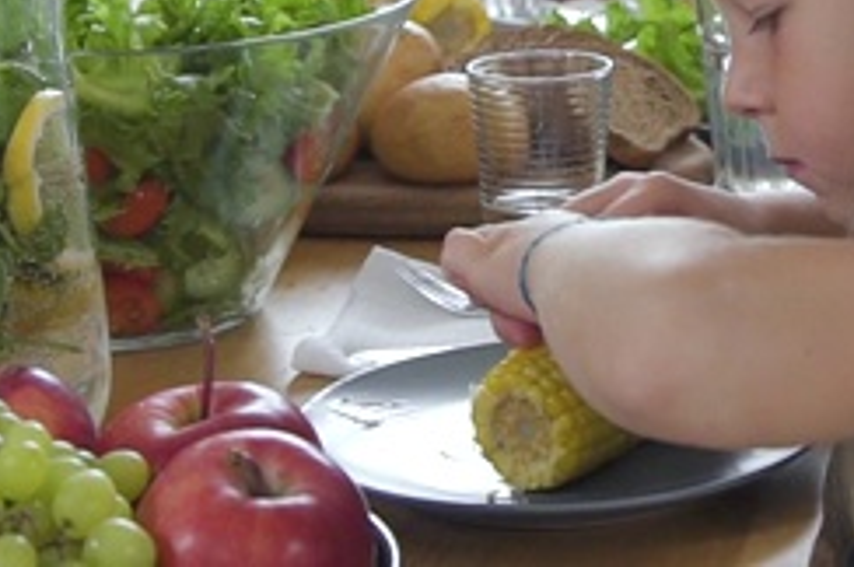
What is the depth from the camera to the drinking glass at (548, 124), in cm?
138.2
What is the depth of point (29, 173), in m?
1.034
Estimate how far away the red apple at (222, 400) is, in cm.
93.0
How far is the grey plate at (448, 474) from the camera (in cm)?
108.2
